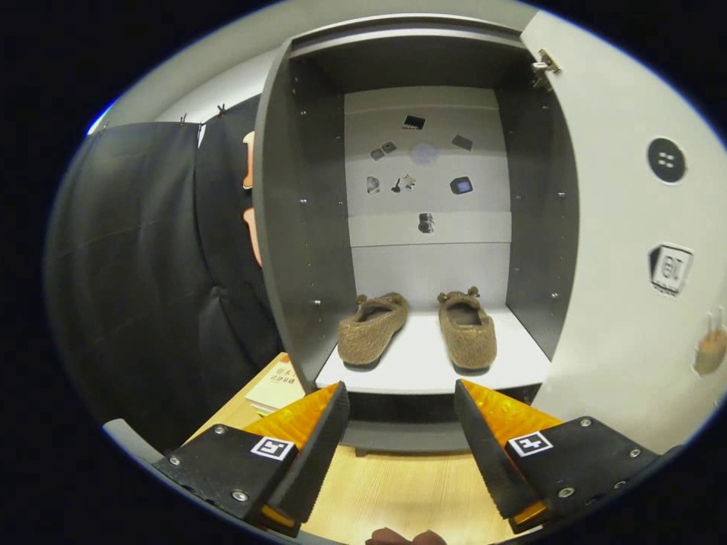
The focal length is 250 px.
Input: Estimate how far from the lens the spot at (450, 364) is.
[A] 17.0 centimetres [B] 30.9 centimetres [C] 56.4 centimetres [D] 102.8 centimetres
Output: [B] 30.9 centimetres
Input: distance from camera to the cabinet shelf at (429, 371)?
[A] 21.0 centimetres [B] 14.6 centimetres [C] 30.3 centimetres
Output: [C] 30.3 centimetres
Input: What distance is the spot at (206, 196) from the camera at?
[A] 199.5 centimetres [B] 84.9 centimetres [C] 55.4 centimetres [D] 130.1 centimetres
Output: [B] 84.9 centimetres
Input: What is the distance between the spot at (251, 340) and the cabinet shelf at (429, 371), measured point to point?
[A] 45.1 centimetres [B] 302.0 centimetres [C] 84.9 centimetres [D] 160.2 centimetres
Output: [C] 84.9 centimetres
Input: How far does the spot at (275, 201) lie from the point of view of this shot?
[A] 7.4 centimetres [B] 26.1 centimetres [C] 13.9 centimetres
Output: [B] 26.1 centimetres
Input: From this vantage point, how far off is the spot at (391, 381)?
[A] 100.4 centimetres [B] 187.1 centimetres [C] 28.9 centimetres [D] 53.8 centimetres
Output: [C] 28.9 centimetres
Input: Where along the depth axis is the spot at (251, 340), counting from the camera?
[A] 42.7 centimetres [B] 92.3 centimetres
Output: [B] 92.3 centimetres
